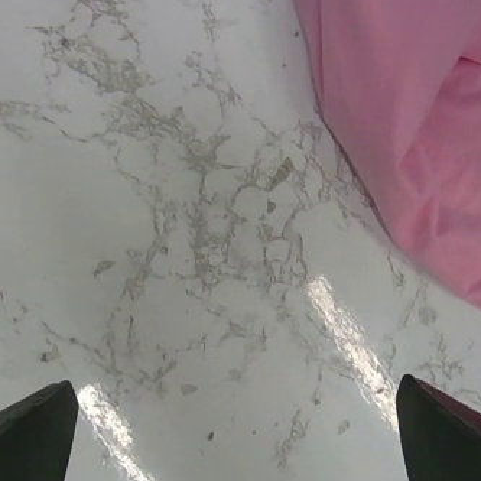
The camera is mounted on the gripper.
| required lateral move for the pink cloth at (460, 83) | Right. |
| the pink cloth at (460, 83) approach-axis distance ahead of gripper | 278 millimetres. |
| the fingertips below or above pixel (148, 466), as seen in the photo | Above. |
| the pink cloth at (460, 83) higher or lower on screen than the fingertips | Higher. |
